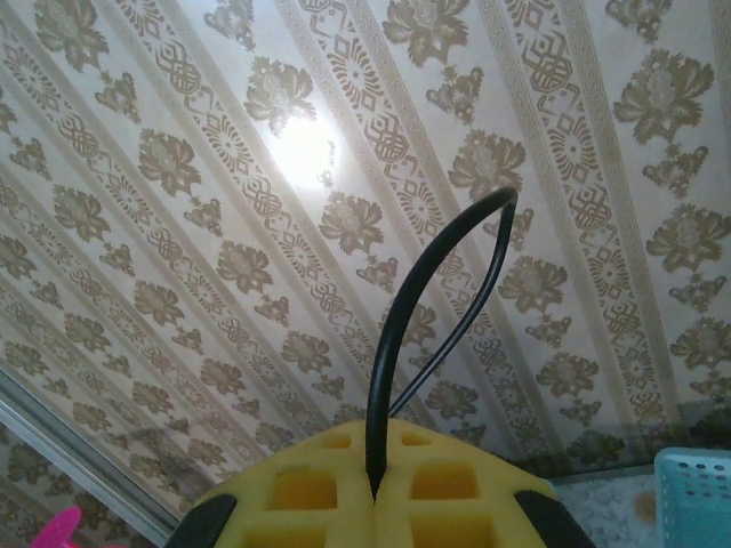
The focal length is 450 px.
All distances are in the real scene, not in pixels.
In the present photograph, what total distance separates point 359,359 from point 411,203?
21.8 cm

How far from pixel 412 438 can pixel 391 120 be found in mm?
348

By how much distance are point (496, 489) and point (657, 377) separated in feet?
1.743

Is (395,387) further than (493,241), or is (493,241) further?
(395,387)

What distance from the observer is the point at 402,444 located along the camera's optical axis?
80 millimetres

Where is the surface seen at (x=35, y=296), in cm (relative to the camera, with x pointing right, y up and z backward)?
(-44.1, -3.0, -58.4)

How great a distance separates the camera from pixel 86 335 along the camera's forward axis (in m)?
0.610

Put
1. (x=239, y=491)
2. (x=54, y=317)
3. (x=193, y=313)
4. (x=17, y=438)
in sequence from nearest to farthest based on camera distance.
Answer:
(x=239, y=491) → (x=193, y=313) → (x=54, y=317) → (x=17, y=438)

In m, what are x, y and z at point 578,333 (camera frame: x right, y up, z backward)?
(0.226, -0.065, -0.478)

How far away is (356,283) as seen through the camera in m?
0.490

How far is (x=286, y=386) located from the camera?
1.973 feet

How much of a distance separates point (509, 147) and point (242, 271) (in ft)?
1.020

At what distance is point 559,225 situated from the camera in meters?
0.415

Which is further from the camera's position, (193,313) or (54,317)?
(54,317)

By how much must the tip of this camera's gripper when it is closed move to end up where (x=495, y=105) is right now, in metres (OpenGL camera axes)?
(0.103, 0.175, -0.275)

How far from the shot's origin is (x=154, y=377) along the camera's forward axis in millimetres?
637

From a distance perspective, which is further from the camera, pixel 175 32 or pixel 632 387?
pixel 632 387

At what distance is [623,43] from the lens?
329 millimetres

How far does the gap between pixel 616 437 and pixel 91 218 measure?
2.228 feet

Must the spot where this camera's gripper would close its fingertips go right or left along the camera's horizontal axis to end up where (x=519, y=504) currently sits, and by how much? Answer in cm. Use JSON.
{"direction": "right", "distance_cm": 1.9}

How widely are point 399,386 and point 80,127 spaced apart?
453 mm

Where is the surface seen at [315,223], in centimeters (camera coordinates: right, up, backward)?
(-5.4, 5.2, -45.7)

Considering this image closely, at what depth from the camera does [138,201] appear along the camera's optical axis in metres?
0.477

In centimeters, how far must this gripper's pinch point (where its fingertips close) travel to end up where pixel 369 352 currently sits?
45.3

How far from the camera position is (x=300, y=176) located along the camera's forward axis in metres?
0.432

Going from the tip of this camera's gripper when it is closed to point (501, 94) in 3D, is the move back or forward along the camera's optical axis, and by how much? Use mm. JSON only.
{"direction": "forward", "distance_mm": 269}

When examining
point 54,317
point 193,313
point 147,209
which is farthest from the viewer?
point 54,317
